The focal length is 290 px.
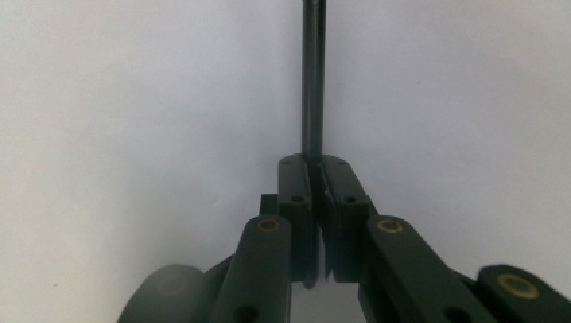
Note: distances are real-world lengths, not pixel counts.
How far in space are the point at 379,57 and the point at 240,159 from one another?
6.6cm

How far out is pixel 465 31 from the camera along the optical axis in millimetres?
109

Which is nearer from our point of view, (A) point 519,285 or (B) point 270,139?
(A) point 519,285

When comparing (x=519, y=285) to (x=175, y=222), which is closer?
(x=519, y=285)

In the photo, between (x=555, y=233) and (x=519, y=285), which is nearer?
(x=519, y=285)

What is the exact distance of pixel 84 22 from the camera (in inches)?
4.48

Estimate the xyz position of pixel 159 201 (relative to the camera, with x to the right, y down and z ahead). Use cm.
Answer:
(-5.0, 1.6, 11.8)

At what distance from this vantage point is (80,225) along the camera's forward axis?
0.12m

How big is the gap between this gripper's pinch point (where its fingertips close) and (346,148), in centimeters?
1.9

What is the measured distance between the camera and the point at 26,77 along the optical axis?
0.12 m

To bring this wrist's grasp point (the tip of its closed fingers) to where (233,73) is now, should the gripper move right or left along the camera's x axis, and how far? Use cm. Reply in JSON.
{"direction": "left", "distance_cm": 2.9}

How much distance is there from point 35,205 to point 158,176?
54mm

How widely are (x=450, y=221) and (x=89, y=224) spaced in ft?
0.48

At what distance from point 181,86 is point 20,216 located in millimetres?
87

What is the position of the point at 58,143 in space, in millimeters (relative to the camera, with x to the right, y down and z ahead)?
(-92, -7, 118)

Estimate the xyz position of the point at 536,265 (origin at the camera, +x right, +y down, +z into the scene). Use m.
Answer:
(0.098, 0.041, 0.113)

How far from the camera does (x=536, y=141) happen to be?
0.362 feet

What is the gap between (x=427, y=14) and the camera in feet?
0.36

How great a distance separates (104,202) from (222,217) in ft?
0.16

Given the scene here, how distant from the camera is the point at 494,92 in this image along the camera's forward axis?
11.0cm

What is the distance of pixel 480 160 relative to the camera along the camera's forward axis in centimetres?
11.2

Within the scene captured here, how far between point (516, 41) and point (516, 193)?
5.7cm

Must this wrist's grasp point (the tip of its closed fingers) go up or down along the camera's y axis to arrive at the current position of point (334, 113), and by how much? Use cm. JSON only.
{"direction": "up", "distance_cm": 2.5}

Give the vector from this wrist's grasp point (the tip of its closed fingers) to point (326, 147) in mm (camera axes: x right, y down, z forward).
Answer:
(7, -12, 1)

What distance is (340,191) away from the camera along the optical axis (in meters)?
0.07
